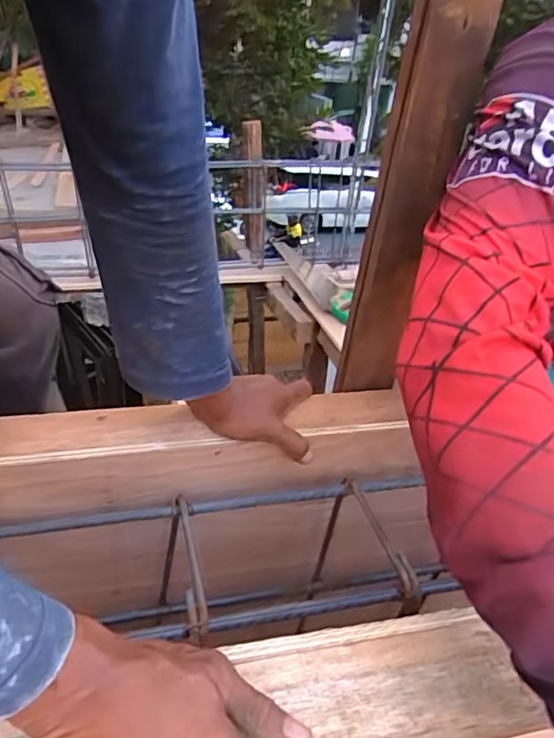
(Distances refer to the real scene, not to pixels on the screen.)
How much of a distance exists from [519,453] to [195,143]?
284mm

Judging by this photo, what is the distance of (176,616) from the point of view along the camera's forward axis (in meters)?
0.620

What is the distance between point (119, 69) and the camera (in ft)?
1.030

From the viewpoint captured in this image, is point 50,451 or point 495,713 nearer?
point 495,713

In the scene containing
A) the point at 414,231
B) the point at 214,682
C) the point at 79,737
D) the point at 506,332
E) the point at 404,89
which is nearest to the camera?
the point at 79,737

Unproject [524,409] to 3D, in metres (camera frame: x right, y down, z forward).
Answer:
(0.138, 0.023, 0.322)

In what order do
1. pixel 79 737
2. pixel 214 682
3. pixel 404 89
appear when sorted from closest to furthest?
pixel 79 737, pixel 214 682, pixel 404 89

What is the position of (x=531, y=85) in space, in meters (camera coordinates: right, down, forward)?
(0.189, -0.212, 0.423)

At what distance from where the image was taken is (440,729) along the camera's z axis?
0.338 metres

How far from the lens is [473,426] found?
1.088ft

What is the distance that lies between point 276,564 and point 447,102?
1.769ft

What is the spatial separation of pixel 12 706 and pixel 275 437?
30.6cm

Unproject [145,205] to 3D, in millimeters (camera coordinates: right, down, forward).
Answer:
(-94, -116, 389)

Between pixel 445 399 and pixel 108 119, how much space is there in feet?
0.880

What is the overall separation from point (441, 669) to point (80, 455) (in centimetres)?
33.6

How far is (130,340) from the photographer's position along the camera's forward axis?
47.7cm

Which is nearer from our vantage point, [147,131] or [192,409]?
[147,131]

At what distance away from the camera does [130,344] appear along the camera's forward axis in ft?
1.574

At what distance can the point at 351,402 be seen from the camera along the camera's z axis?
0.614 m

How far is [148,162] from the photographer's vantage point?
1.192 ft

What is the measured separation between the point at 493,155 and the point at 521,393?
19.2cm

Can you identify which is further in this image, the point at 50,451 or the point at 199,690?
the point at 50,451

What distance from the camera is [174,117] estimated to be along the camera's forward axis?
0.353 metres
